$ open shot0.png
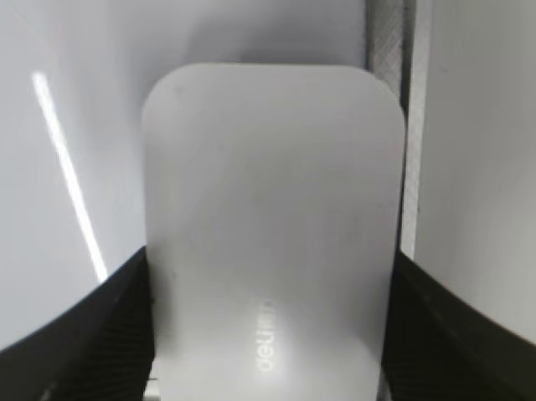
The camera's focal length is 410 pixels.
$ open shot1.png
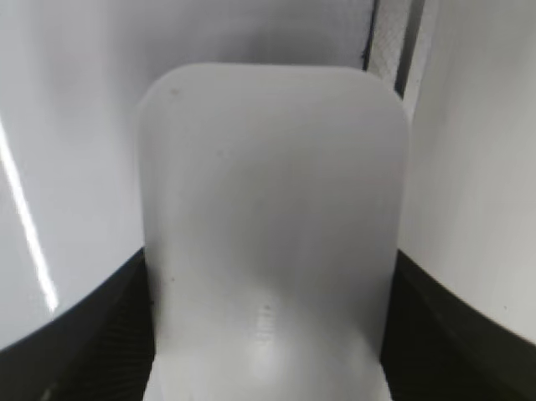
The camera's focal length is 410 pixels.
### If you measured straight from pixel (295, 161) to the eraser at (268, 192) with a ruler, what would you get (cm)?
1.0

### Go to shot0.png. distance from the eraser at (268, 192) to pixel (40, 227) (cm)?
13.0

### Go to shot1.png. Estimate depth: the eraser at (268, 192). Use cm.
9.8

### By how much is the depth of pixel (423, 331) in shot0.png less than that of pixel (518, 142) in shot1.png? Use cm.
7.6

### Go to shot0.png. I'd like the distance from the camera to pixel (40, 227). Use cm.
17.9

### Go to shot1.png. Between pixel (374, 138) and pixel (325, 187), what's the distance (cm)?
1.6

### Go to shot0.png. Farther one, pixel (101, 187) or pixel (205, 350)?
pixel (101, 187)

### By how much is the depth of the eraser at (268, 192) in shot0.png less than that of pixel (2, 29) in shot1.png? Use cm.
3.7

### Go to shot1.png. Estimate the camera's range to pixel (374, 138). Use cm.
9.6

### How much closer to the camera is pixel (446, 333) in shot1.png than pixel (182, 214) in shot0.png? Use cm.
2.4

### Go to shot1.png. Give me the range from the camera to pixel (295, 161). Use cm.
9.7

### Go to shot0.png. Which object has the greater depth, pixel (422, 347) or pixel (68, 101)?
pixel (68, 101)

